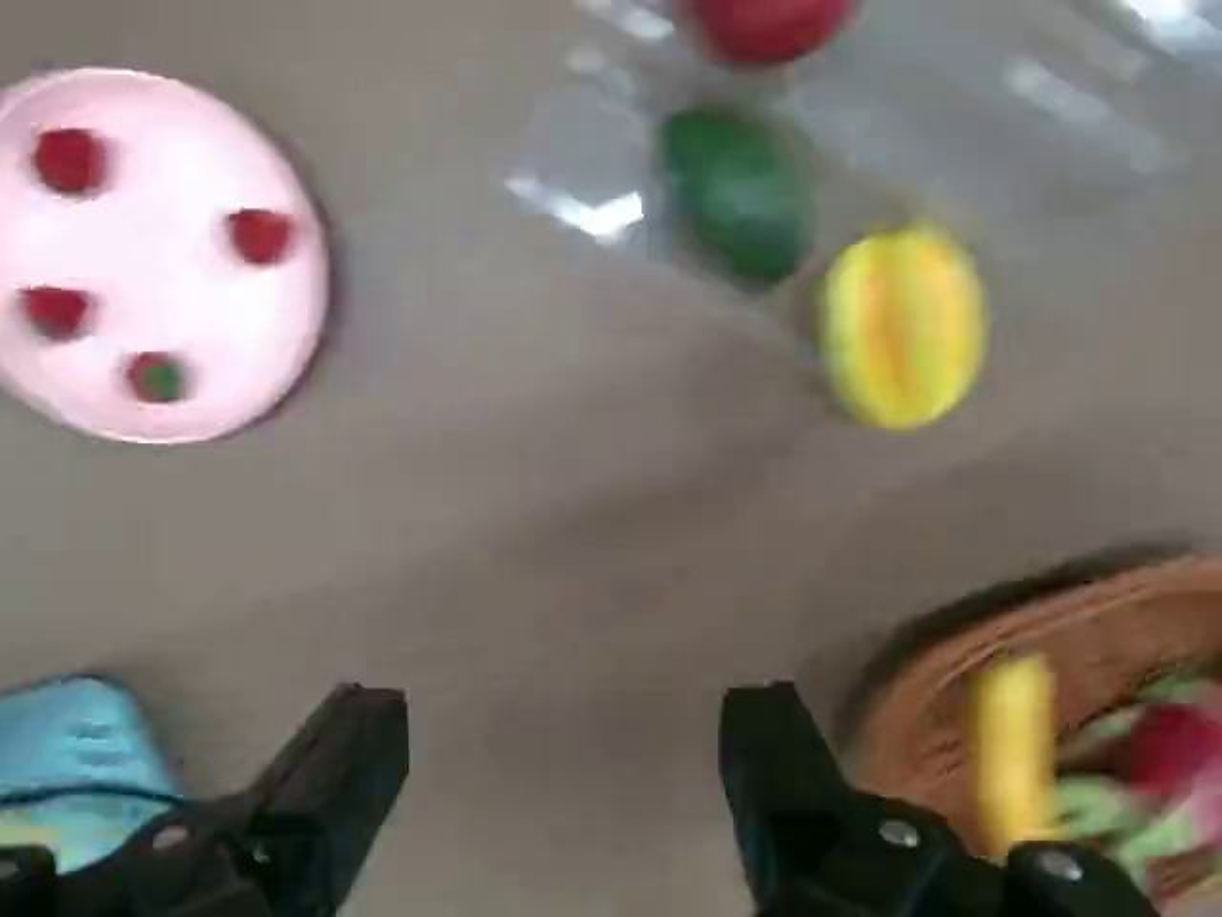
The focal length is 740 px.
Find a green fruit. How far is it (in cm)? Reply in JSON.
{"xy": [739, 186], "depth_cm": 35.0}
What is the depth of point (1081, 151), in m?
0.434
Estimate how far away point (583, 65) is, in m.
0.410
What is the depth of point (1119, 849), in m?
0.477
